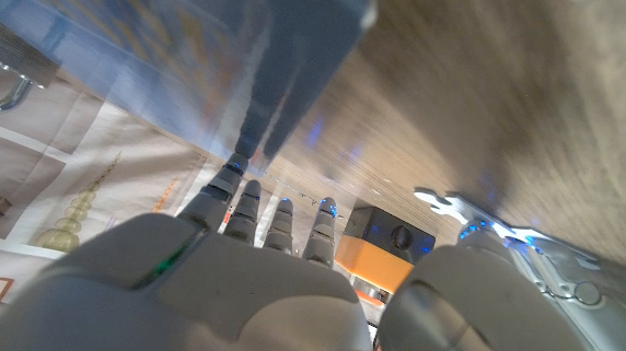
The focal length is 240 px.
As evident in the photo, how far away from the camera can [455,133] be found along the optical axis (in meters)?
0.086

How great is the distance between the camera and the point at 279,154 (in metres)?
0.222

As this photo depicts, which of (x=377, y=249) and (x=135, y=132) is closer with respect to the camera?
(x=377, y=249)

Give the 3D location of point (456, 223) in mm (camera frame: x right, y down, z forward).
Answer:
(102, 32, 173)

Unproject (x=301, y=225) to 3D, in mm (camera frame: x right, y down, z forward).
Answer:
(-33, 131, 678)

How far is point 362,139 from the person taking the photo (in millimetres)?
121

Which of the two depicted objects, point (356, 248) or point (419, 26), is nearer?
point (419, 26)

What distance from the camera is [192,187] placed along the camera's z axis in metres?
0.549

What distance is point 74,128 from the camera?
0.476 metres

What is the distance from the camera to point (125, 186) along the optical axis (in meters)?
0.496

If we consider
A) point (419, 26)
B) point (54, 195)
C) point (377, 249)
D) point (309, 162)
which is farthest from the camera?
point (54, 195)

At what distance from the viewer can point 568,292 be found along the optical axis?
114 millimetres

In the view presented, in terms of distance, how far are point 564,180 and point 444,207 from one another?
63mm

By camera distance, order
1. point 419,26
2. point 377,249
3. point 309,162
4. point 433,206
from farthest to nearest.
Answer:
point 377,249 > point 309,162 > point 433,206 > point 419,26

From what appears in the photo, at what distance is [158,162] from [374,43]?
57.8 centimetres

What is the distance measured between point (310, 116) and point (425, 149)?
5.5 centimetres

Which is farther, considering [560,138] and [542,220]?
[542,220]

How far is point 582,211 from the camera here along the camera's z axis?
0.093m

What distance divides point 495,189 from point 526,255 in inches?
2.16

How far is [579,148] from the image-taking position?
67mm

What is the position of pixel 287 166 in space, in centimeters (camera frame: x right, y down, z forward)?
(-2.7, -0.8, 25.7)

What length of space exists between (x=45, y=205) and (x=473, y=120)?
0.656 meters

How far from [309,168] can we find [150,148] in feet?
1.505
